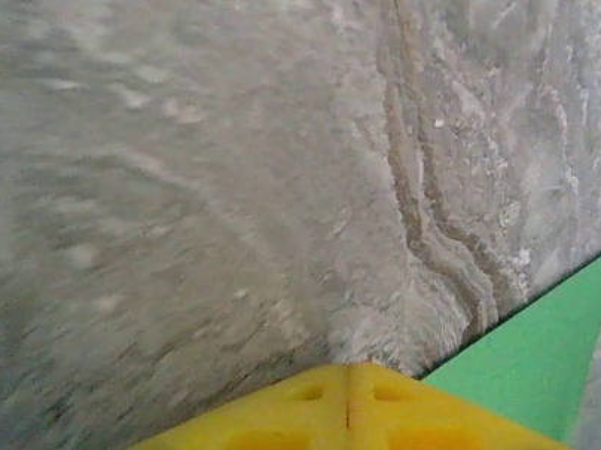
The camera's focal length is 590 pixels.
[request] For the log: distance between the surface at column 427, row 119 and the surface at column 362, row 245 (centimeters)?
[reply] 2.1
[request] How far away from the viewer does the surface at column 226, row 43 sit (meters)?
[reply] 0.061
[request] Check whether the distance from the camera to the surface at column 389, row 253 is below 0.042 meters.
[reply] no
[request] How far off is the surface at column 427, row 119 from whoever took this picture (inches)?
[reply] 3.4
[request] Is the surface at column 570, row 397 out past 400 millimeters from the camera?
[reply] no
